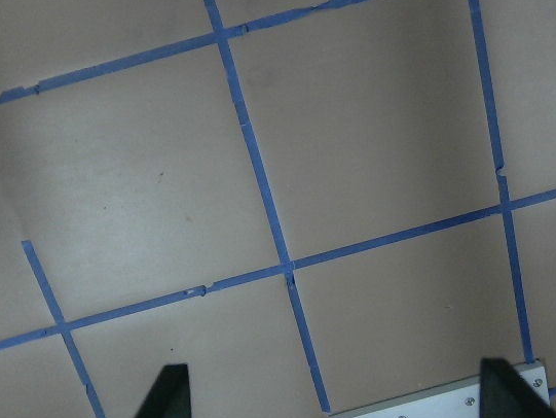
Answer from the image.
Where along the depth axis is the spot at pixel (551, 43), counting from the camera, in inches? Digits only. 17.9
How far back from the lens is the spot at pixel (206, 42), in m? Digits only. 0.447
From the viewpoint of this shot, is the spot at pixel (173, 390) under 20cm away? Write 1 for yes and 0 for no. 1
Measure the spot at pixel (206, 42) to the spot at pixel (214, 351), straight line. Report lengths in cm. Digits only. 32.5
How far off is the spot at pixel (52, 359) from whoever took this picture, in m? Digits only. 0.532
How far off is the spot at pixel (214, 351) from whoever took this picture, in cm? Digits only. 53.4
